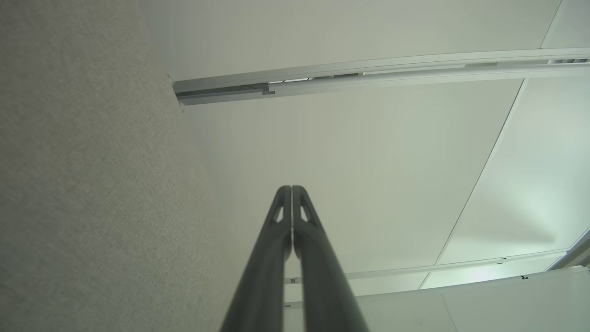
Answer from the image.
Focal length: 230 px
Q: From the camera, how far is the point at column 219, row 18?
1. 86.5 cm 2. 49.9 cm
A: 2.
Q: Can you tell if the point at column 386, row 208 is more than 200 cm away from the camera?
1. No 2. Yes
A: 1.
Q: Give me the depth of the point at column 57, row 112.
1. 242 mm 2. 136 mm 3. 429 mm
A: 2.
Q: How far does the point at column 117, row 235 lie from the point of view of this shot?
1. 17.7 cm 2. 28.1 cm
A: 1.
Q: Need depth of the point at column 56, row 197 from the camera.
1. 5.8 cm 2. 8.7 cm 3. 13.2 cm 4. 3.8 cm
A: 3.
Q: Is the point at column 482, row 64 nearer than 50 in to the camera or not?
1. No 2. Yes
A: 2.
